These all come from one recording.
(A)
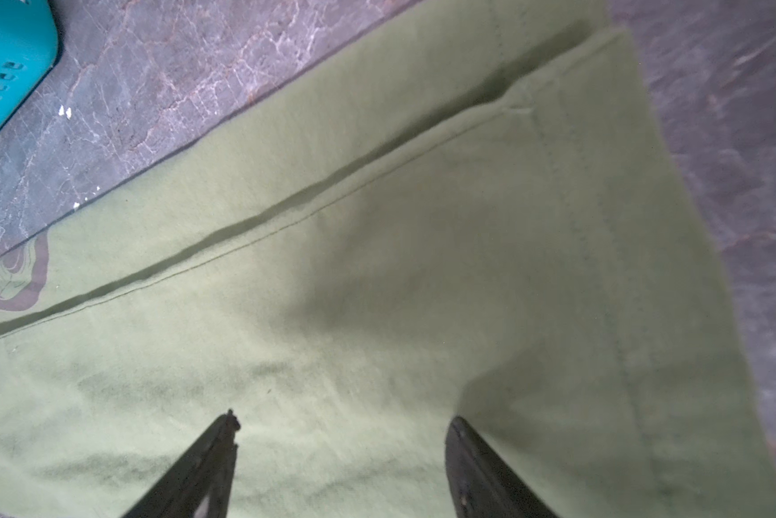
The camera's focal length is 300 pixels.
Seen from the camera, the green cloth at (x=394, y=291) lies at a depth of 12 centimetres.
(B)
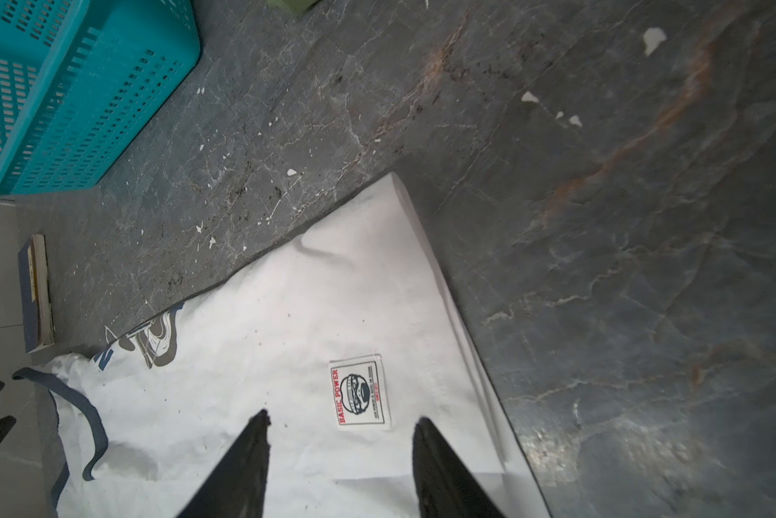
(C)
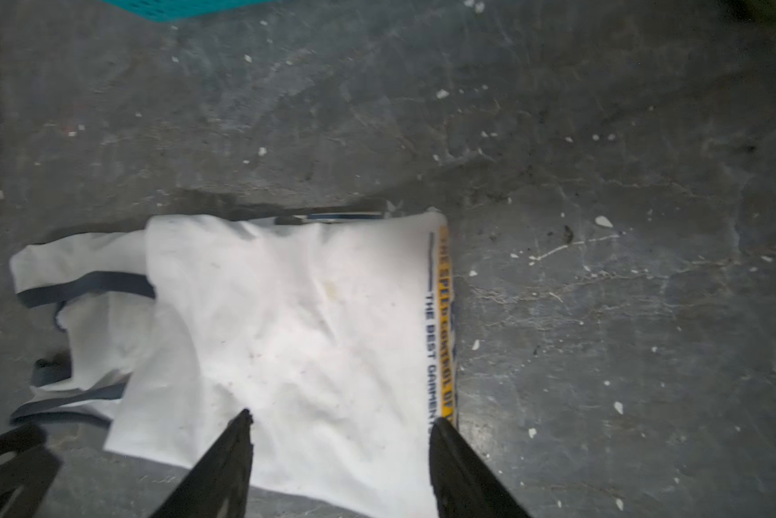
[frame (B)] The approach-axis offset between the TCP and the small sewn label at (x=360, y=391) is 8 centimetres.
